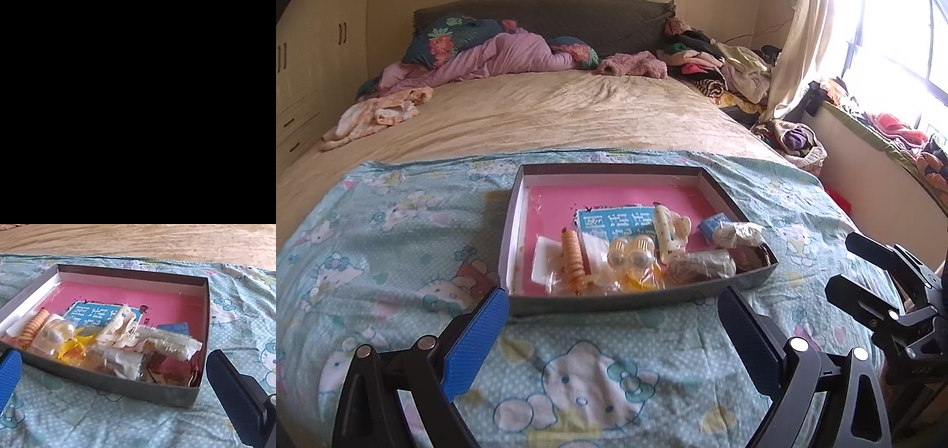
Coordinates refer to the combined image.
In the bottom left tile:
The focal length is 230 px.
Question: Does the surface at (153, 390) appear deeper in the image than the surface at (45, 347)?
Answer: no

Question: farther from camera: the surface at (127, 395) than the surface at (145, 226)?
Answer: no

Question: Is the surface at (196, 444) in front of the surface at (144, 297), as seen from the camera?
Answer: yes

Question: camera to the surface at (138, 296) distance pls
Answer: 39.8 centimetres

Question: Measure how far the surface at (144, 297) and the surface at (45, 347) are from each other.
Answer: 19.1 centimetres

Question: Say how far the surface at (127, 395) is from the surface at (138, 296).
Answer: 19.8 centimetres

